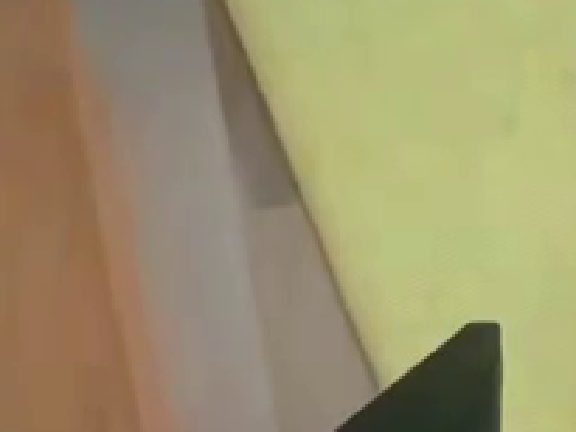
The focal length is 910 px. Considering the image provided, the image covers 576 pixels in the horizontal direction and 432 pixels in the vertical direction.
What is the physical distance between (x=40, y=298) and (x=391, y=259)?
118 mm

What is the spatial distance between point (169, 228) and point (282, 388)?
6.8cm

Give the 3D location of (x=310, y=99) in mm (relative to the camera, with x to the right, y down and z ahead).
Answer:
(9, -43, 345)

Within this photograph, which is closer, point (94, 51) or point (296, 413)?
point (296, 413)

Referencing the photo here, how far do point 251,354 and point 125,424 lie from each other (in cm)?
4.5

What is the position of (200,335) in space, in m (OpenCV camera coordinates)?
(-0.027, 0.041, 0.329)

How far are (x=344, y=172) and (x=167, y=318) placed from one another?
0.079 metres

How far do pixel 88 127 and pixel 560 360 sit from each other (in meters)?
0.185

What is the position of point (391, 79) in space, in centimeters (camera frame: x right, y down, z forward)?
(3.9, -5.1, 34.4)

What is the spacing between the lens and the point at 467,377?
86 millimetres

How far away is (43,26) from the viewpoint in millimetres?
356

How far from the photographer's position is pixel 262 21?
352 mm

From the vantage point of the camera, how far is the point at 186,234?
337 millimetres

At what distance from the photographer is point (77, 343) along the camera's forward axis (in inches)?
13.05

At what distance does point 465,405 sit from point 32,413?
0.884 feet

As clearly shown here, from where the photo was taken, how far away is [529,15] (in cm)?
34.6

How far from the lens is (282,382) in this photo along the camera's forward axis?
0.323 metres

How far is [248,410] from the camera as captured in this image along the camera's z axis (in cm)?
32.2

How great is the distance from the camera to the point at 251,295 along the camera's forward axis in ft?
1.085
